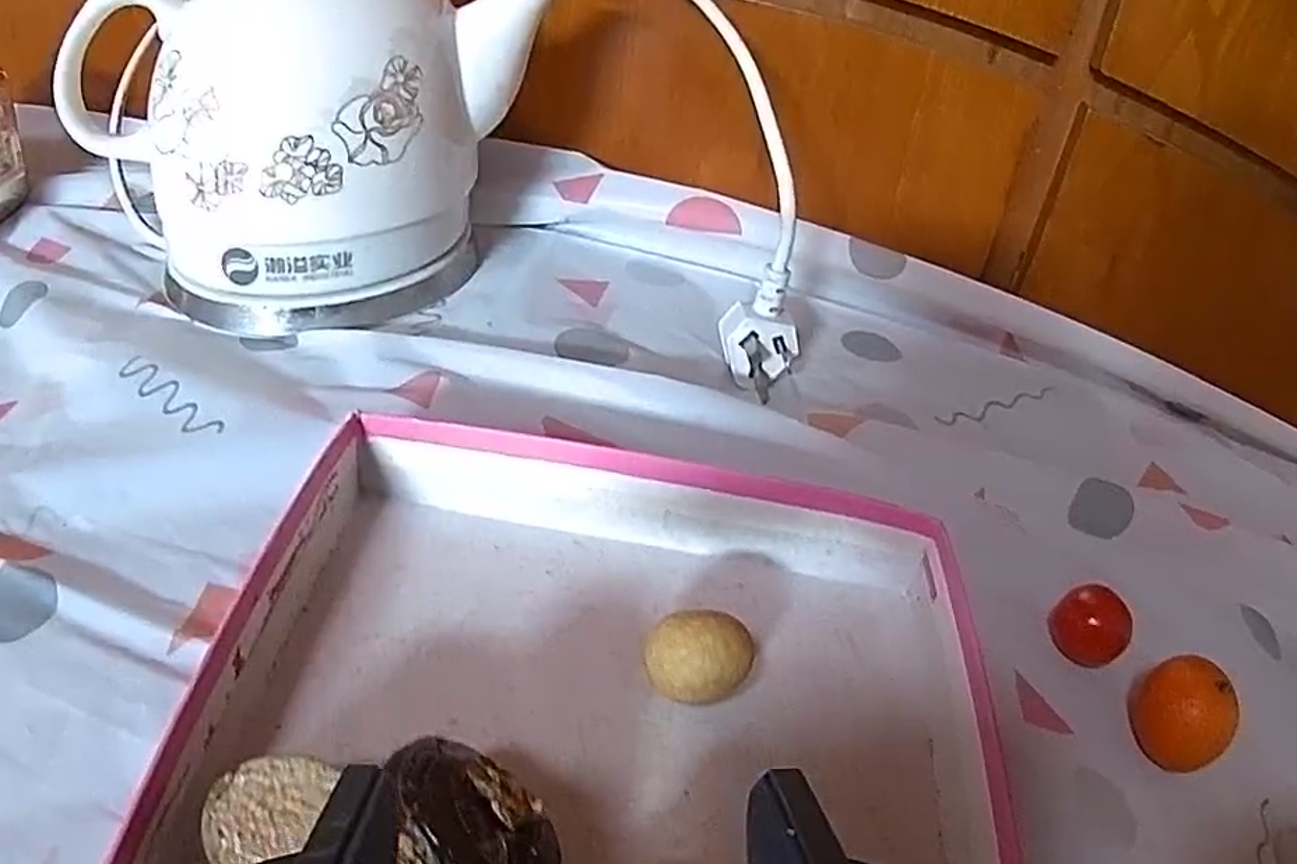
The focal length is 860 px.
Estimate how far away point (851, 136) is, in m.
0.399
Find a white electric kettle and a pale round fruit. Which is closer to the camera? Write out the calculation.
White electric kettle: pixel (323, 97), depth ~ 28.5 cm
Pale round fruit: pixel (696, 653), depth ~ 21.5 cm
Comparison: 21.5 < 28.5
Closer to the camera: pale round fruit
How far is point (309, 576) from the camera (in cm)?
23.7
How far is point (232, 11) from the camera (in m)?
0.271
